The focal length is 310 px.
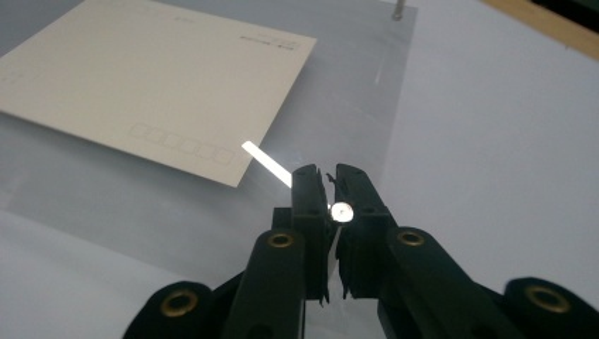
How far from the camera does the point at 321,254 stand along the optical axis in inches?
3.07

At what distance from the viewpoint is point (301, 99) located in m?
0.213

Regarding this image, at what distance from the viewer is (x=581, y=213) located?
187mm

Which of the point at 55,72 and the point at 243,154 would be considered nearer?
the point at 243,154

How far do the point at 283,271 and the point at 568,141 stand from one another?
10.01 inches

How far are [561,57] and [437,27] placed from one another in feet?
0.372

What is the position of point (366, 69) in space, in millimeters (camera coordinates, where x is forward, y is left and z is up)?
(236, -52, 77)

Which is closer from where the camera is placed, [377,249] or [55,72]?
[377,249]

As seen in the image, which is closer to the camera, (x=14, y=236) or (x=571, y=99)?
(x=14, y=236)

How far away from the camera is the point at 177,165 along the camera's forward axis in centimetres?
17.1

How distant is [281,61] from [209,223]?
0.130 meters

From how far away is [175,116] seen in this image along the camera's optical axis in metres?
0.190

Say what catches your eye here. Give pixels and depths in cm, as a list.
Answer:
- card (141, 78): 20.6 cm

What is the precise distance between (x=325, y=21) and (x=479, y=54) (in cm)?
13.5

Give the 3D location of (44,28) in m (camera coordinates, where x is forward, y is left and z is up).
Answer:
(0.223, 0.186, 0.102)

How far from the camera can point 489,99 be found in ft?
0.766

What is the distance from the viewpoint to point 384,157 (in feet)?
0.635

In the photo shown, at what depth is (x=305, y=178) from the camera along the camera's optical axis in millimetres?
97
